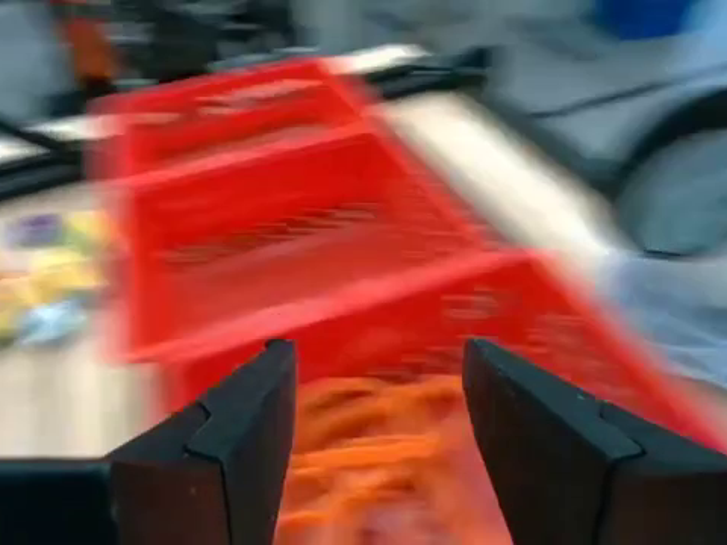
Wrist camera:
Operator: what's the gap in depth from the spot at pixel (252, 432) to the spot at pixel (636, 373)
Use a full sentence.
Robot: The spot at pixel (636, 373) is farther from the camera than the spot at pixel (252, 432) by 10.2 cm.
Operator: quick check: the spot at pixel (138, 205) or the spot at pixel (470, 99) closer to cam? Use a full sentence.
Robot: Of the spot at pixel (138, 205) and the spot at pixel (470, 99), the shallower in depth is the spot at pixel (138, 205).
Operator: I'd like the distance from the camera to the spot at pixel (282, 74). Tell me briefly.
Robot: The spot at pixel (282, 74) sits 34.7 cm from the camera.
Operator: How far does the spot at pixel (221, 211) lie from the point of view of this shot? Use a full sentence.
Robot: Relative to the camera, the spot at pixel (221, 211) sits at a depth of 27.4 cm.
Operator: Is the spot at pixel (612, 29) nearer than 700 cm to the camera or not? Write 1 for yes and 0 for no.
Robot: 1
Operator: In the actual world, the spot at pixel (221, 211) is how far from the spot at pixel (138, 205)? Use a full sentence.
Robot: As the crow flies, the spot at pixel (221, 211) to the spot at pixel (138, 205) is 4.4 cm.
